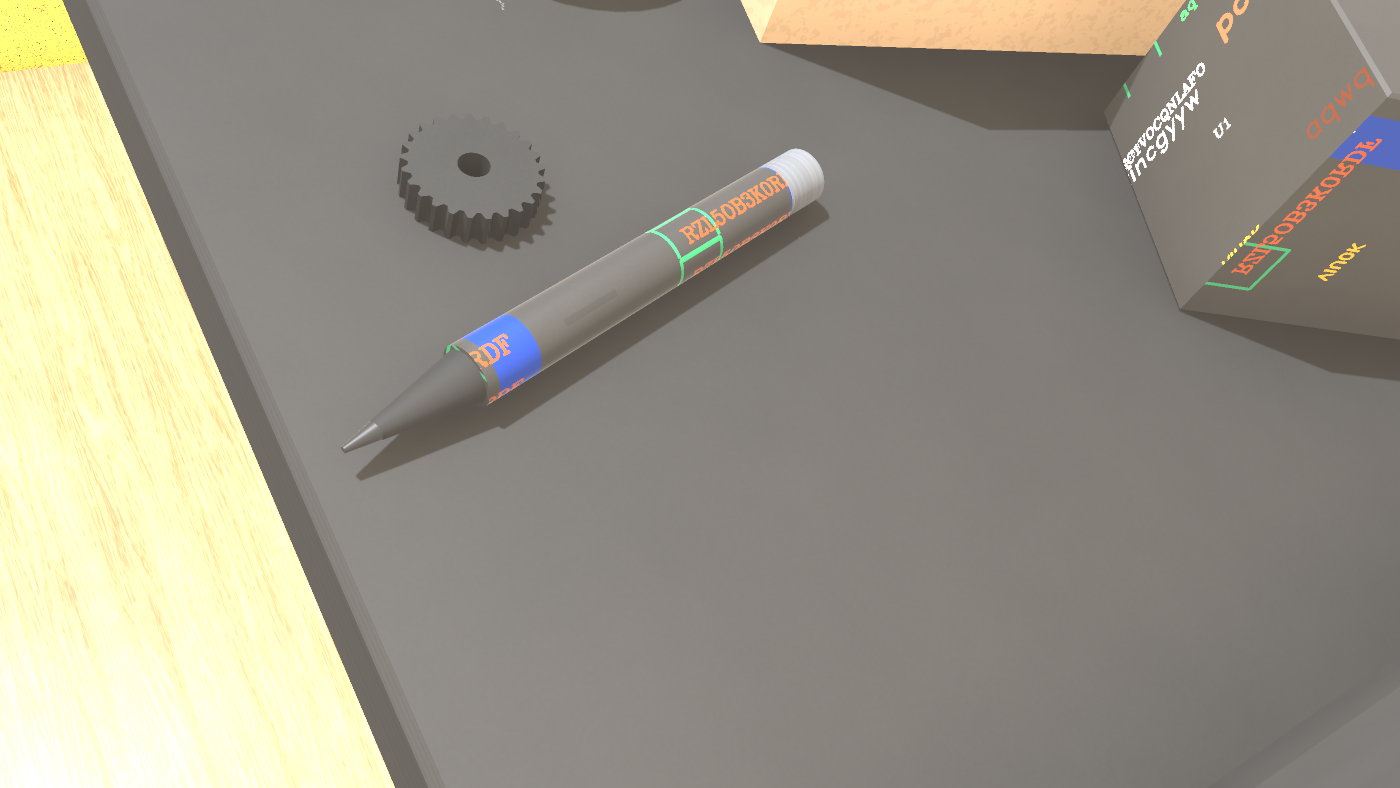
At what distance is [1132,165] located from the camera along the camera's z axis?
0.32 meters

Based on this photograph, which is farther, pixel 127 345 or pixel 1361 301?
pixel 127 345

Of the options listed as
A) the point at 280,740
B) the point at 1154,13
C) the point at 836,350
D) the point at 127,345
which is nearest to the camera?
the point at 836,350

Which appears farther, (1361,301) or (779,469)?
(1361,301)

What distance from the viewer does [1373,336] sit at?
0.31 m

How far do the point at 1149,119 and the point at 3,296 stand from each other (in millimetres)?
947

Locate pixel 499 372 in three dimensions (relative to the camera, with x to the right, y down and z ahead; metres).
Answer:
(-0.037, -0.004, 0.214)

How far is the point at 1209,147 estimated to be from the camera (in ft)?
0.95

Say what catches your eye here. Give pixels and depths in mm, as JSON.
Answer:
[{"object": "gear", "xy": [470, 178], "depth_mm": 243}]

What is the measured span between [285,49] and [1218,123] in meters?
0.22

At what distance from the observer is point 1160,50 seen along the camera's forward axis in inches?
12.34

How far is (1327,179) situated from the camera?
25.9 cm

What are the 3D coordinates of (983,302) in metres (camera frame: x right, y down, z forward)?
(0.067, -0.022, 0.277)

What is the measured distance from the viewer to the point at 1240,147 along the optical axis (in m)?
0.28

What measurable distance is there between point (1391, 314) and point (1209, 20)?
9.0 centimetres

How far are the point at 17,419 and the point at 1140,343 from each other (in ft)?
2.92

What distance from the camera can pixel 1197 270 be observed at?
0.954 ft

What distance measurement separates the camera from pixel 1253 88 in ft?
0.91
